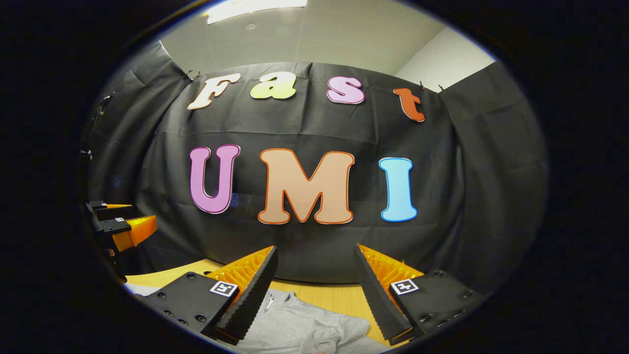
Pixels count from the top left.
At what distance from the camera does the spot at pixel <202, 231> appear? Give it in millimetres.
~563 millimetres
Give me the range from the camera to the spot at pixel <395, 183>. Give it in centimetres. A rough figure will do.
~61 centimetres
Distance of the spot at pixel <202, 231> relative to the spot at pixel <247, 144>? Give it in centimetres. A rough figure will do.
~51 centimetres
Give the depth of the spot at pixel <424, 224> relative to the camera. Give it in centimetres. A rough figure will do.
~55 centimetres
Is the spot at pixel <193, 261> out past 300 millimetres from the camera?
yes
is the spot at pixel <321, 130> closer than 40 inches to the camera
yes
